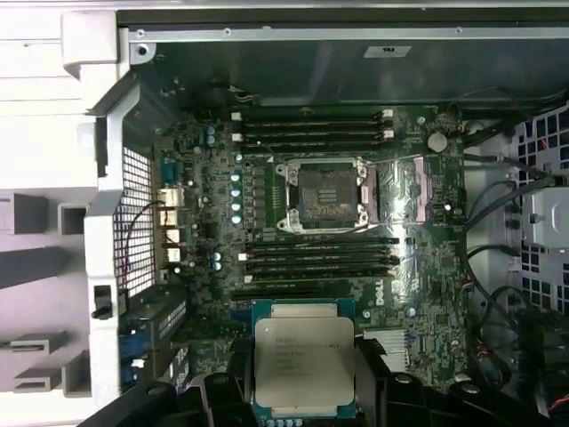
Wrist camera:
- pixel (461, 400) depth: 9.7 cm
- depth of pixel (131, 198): 26.8 cm
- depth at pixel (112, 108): 21.6 cm
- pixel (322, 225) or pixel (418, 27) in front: pixel (418, 27)
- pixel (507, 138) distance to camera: 38.0 cm
